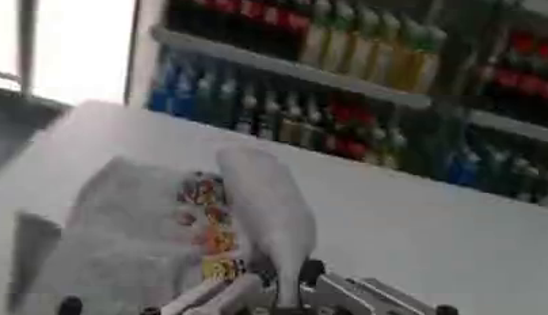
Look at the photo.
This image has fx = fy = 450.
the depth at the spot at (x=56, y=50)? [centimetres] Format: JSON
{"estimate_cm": 201}

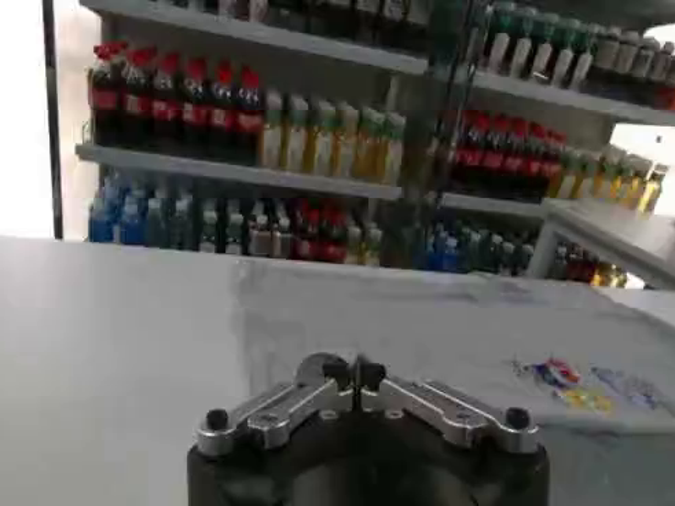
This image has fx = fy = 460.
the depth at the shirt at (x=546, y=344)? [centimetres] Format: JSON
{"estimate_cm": 49}

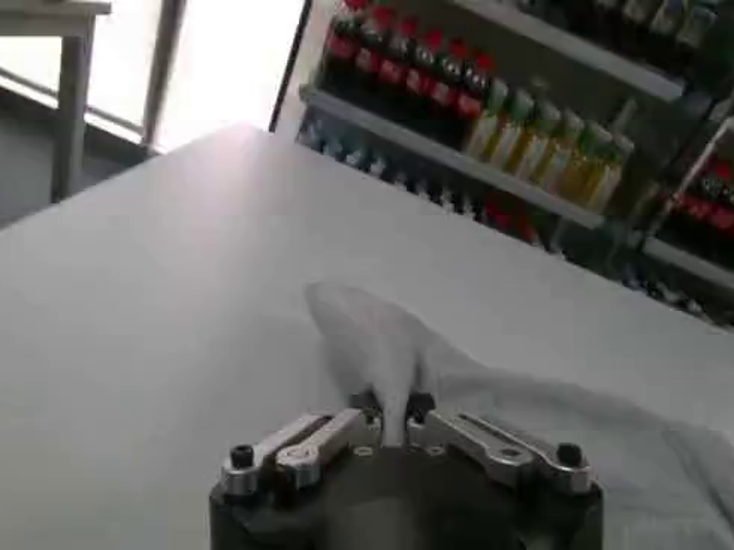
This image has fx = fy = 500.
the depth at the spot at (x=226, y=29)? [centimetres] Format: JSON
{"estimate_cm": 188}

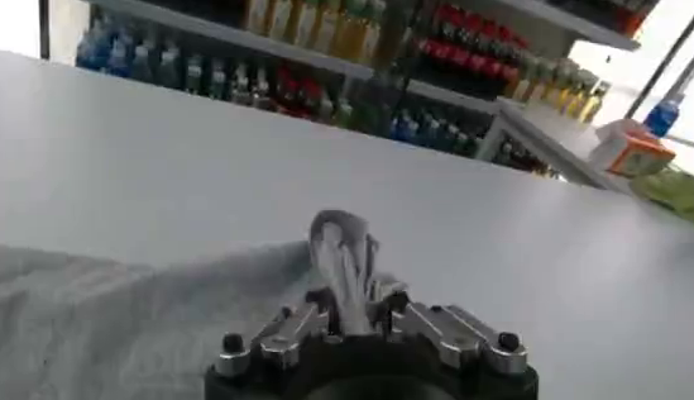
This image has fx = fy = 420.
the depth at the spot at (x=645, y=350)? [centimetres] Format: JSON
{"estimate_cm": 42}

